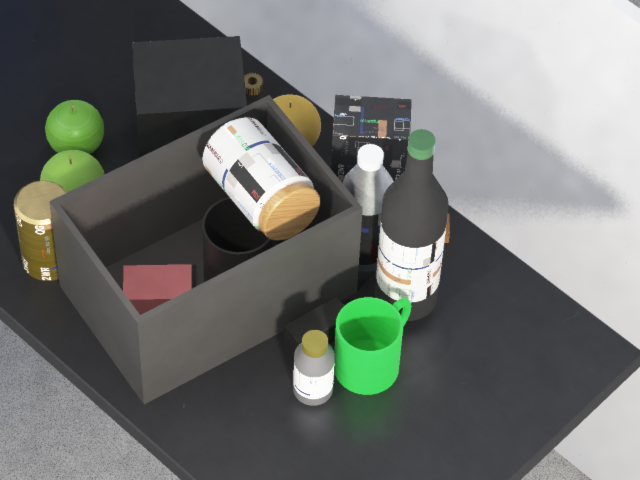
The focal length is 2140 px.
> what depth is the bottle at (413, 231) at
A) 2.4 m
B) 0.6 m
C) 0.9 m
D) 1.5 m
A
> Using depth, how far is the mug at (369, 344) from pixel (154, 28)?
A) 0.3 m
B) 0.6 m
B
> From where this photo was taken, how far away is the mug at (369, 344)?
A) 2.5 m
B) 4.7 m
A
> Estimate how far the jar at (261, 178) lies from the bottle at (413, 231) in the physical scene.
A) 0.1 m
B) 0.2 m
B
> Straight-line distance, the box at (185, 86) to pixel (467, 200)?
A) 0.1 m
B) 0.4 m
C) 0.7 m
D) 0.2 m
C
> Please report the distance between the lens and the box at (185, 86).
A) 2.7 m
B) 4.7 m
A
